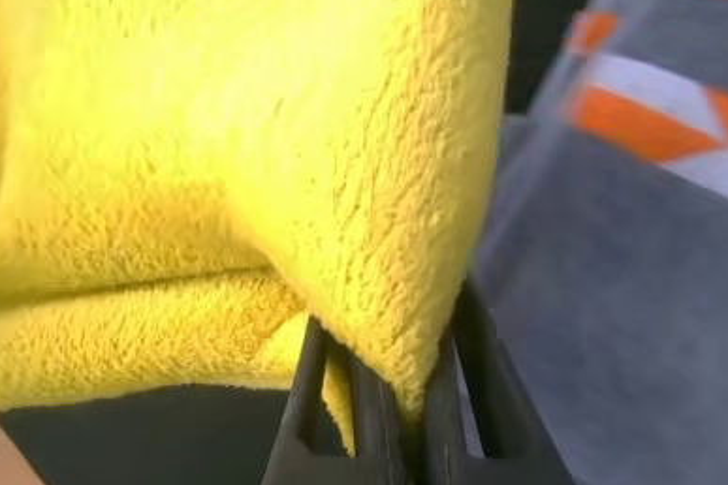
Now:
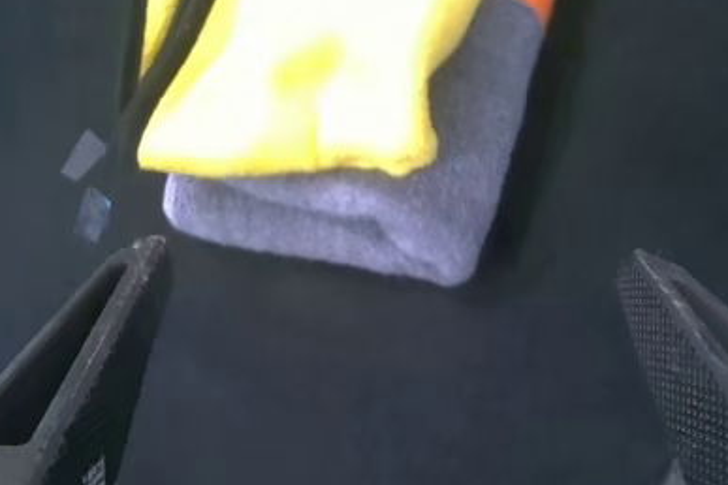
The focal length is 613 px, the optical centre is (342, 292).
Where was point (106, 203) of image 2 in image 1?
hidden
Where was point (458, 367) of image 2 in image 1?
out of view
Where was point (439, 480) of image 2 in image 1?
out of view
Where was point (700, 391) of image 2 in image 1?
on the gripper
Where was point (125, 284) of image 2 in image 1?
on the gripper
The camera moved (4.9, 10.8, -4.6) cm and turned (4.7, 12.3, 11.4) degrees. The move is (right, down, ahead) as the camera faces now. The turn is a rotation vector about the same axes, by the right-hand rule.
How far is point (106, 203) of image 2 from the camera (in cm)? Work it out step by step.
In image 1: hidden, so can't triangulate
Depth by eye ≈ 34.1 cm
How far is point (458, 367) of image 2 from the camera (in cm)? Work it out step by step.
In image 1: out of view, so can't triangulate
Depth by eye ≈ 27.4 cm
